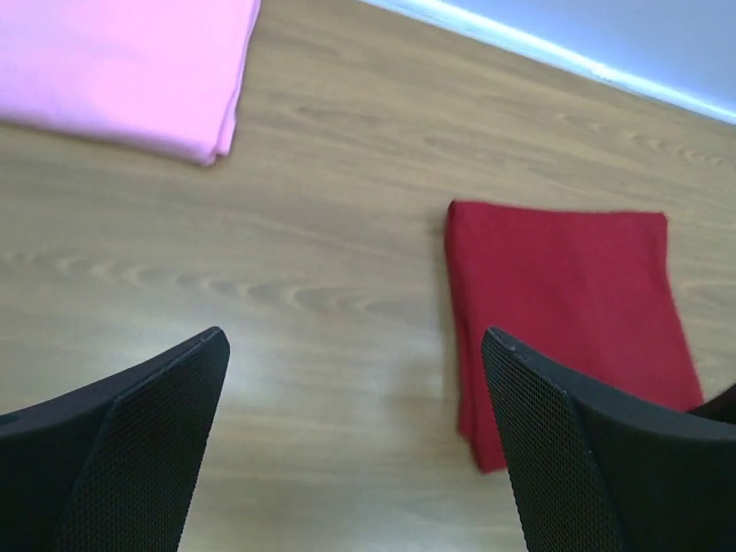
Question: Estimate the distance between the camera and the surface at (527, 246). (in centimeters)
Answer: roughly 39.9 centimetres

Question: Are the camera and the surface at (1, 181) separated by more than 60 centimetres?
Answer: no

Question: Tell me the distance from the viewpoint to the surface at (92, 314). (in centimeters)
Answer: roughly 30.7 centimetres

Question: What depth does the camera see the surface at (564, 526) at in centimeters?
Answer: roughly 8.8 centimetres

Question: Estimate the camera's range to the surface at (175, 470). (in centimeters)
Answer: roughly 11.1 centimetres

Question: Measure the surface at (92, 314) to the surface at (527, 246), straight line. (in centimeters)
Answer: roughly 34.7 centimetres

